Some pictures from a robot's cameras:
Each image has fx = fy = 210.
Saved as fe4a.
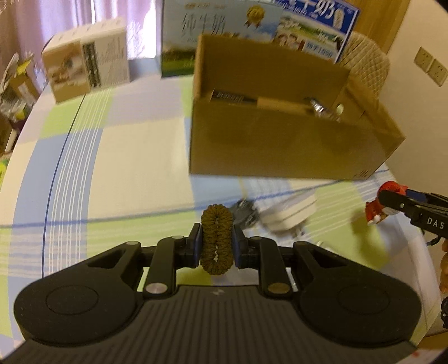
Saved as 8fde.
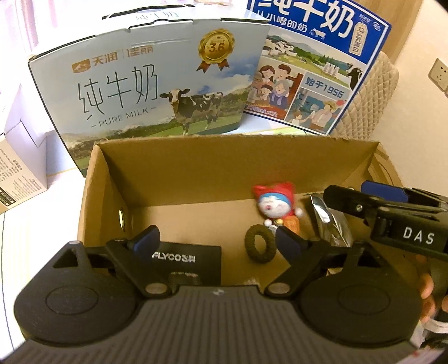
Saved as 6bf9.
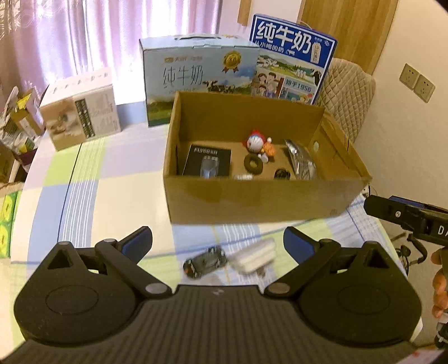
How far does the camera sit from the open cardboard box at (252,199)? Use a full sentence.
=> Along the camera's viewing axis, the open cardboard box at (252,199) is 28.9 cm out.
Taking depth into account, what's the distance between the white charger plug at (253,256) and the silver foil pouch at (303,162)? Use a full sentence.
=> The vector from the white charger plug at (253,256) to the silver foil pouch at (303,162) has a length of 23.9 cm.
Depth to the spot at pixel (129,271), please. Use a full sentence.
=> Seen from the camera, the spot at pixel (129,271) lies at a depth of 6.8 cm.
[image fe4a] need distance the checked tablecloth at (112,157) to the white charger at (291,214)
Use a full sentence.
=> The distance of the checked tablecloth at (112,157) from the white charger at (291,214) is about 26.2 cm.
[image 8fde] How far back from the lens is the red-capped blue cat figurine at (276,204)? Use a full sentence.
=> Measured from the camera, the red-capped blue cat figurine at (276,204) is 23.8 cm away.
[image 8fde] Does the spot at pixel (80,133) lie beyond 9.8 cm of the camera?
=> yes
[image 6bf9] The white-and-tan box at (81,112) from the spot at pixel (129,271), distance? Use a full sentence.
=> The spot at pixel (129,271) lies at a distance from the white-and-tan box at (81,112) of about 44.2 cm.
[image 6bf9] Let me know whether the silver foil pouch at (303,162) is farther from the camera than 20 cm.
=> yes
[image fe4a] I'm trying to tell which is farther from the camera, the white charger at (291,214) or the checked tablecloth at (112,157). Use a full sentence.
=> Comparing the white charger at (291,214) with the checked tablecloth at (112,157), the object at greater depth is the checked tablecloth.
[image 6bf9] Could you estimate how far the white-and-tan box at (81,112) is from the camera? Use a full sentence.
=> The camera depth at the white-and-tan box at (81,112) is 37.1 cm.
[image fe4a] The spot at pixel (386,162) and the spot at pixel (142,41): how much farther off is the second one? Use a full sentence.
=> With the spot at pixel (386,162) set to zero depth, the spot at pixel (142,41) sits at 32.7 cm.
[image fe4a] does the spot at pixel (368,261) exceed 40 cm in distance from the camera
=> no
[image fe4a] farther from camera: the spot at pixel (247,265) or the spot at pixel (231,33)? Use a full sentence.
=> Between the spot at pixel (247,265) and the spot at pixel (231,33), the more distant from the lens is the spot at pixel (231,33).
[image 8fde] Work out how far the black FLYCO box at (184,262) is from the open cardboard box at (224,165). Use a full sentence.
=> The segment joining the black FLYCO box at (184,262) and the open cardboard box at (224,165) has a length of 10.4 cm.
